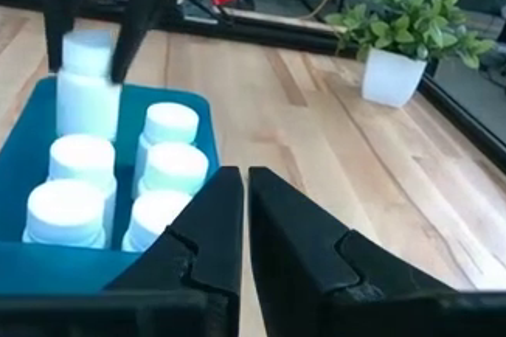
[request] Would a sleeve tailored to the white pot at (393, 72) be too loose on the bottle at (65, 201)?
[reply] yes
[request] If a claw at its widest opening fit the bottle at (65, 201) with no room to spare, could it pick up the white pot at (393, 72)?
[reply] no
